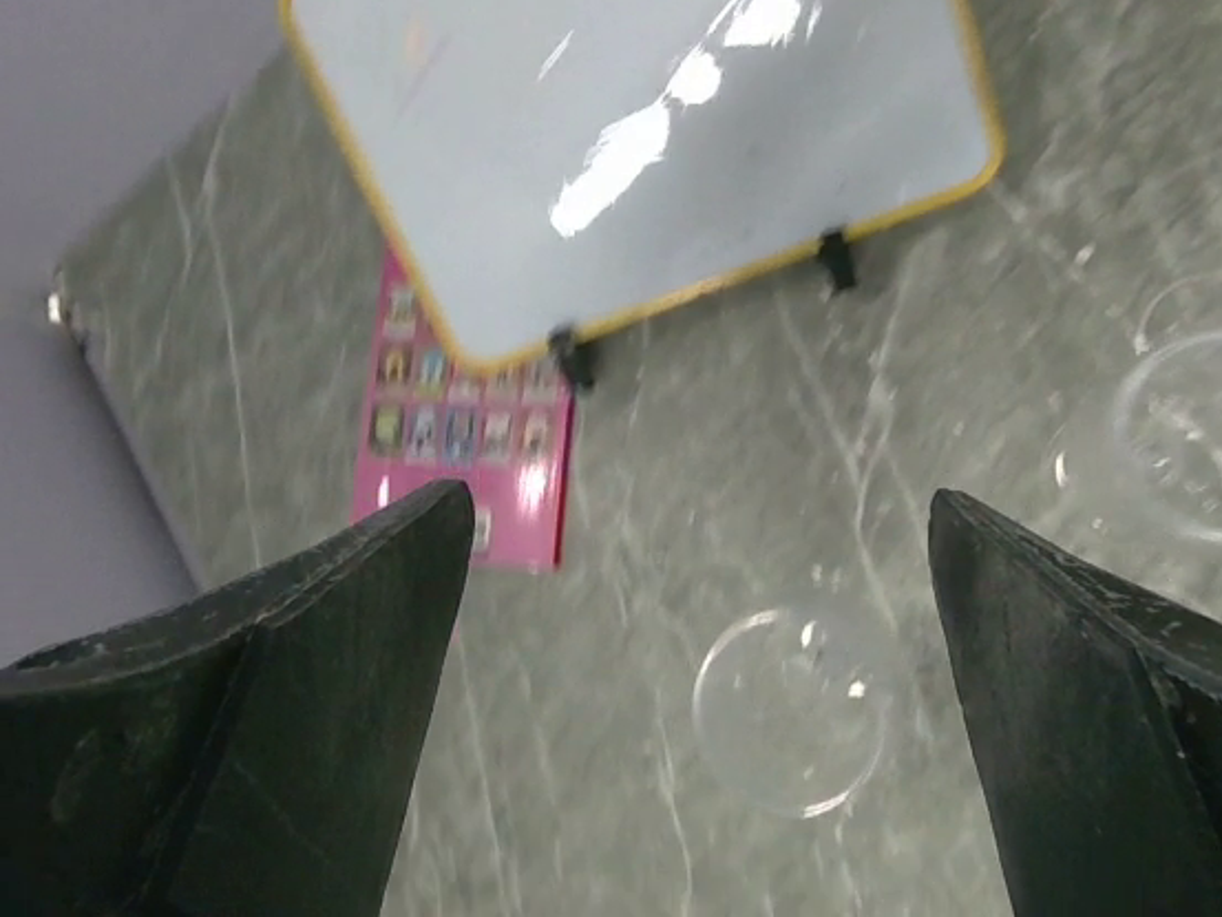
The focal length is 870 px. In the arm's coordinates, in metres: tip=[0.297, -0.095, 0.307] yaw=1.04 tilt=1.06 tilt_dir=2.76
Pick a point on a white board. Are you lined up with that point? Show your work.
White board: at (611, 78)
Where the gripper would land if lowered vertically: (870, 530)
Offset right in the picture ≈ -0.106 m
Offset up in the picture ≈ 0.210 m
Picture right, in the arm's axes = (cos(yaw), sin(yaw)) = (cos(1.04), sin(1.04)) = (0.506, 0.862)
Picture up, in the arm's axes = (-sin(yaw), cos(yaw)) = (-0.862, 0.506)
Move = offset right · picture right + offset up · picture up = -0.106 · (0.506, 0.862) + 0.210 · (-0.862, 0.506) = (-0.235, 0.015) m
Target = tip + move = (0.297, -0.095) + (-0.235, 0.015) = (0.062, -0.080) m
Length of the move = √((-0.235)² + 0.015²) = 0.235 m
Lined up (within 0.02 m)? 0.235 ≥ 0.02, so no
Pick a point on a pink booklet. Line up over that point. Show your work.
Pink booklet: at (493, 431)
Where the gripper would land if lowered vertically: (870, 530)
Offset right in the picture ≈ -0.207 m
Offset up in the picture ≈ 0.056 m
Picture right, in the arm's axes = (cos(yaw), sin(yaw)) = (cos(1.04), sin(1.04)) = (0.506, 0.862)
Picture up, in the arm's axes = (-sin(yaw), cos(yaw)) = (-0.862, 0.506)
Move = offset right · picture right + offset up · picture up = -0.207 · (0.506, 0.862) + 0.056 · (-0.862, 0.506) = (-0.153, -0.150) m
Target = tip + move = (0.297, -0.095) + (-0.153, -0.150) = (0.144, -0.245) m
Length of the move = √((-0.153)² + (-0.150)²) = 0.214 m
Already lined up (within 0.02 m)? 0.214 ≥ 0.02, so no
